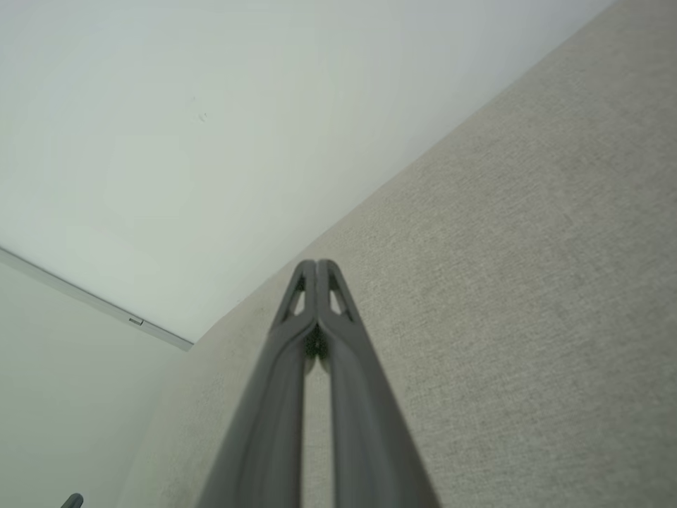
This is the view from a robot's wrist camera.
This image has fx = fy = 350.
Tell me the distance from the camera to the point at (357, 157). [millimeters]
622 millimetres
For this image, determine the depth of the point at (137, 29). [millimeters]
506 millimetres
What's the 3D distance the point at (115, 237) to the point at (560, 386)? [millimeters]
882 millimetres
From where this photo was taken, how far away is the point at (115, 237)? [millimeters]
778 millimetres
Determine whether the point at (182, 314) or the point at (281, 164) is closer to the camera.
The point at (281, 164)
the depth at the point at (354, 147)? [millimeters]
610 millimetres
